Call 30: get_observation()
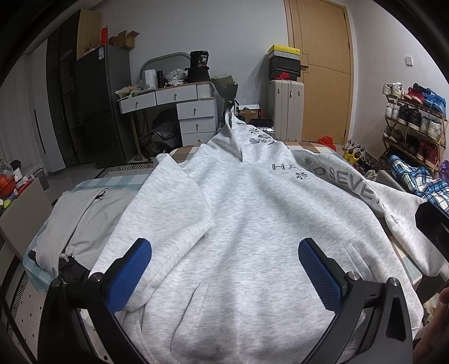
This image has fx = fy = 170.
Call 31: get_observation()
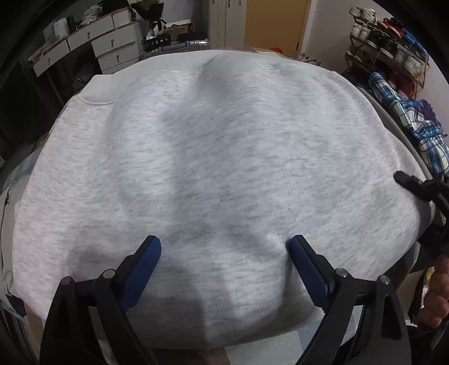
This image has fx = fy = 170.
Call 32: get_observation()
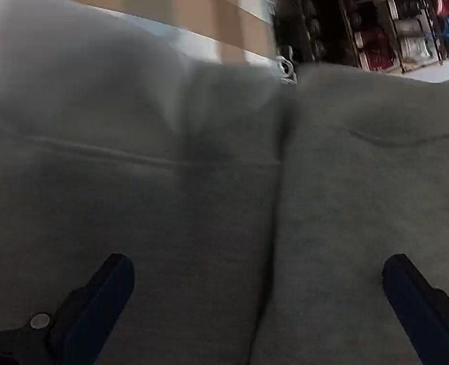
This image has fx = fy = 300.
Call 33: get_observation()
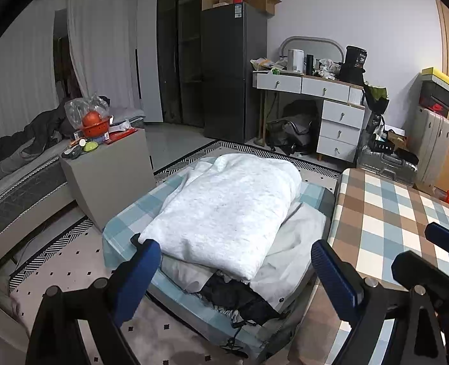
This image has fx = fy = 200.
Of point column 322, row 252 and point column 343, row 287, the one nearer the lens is point column 343, row 287.
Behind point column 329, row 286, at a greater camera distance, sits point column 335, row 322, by 110 mm.
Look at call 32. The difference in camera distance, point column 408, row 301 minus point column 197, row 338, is -55 mm.
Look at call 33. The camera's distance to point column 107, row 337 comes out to 39 mm.
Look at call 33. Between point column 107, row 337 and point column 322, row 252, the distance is 99 mm.
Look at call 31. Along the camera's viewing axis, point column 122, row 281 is 64 mm out.
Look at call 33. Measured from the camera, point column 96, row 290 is 59 mm away.
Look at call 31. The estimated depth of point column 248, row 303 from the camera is 91 mm.
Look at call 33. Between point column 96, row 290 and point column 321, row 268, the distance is 103 mm.
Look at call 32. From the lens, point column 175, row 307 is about 133 mm away.
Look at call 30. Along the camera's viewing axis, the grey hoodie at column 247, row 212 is 301 mm out.
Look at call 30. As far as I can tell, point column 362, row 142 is 1432 mm from the camera.
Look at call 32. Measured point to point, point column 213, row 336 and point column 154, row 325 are 30 mm apart.
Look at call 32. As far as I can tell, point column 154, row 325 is 130 mm from the camera.
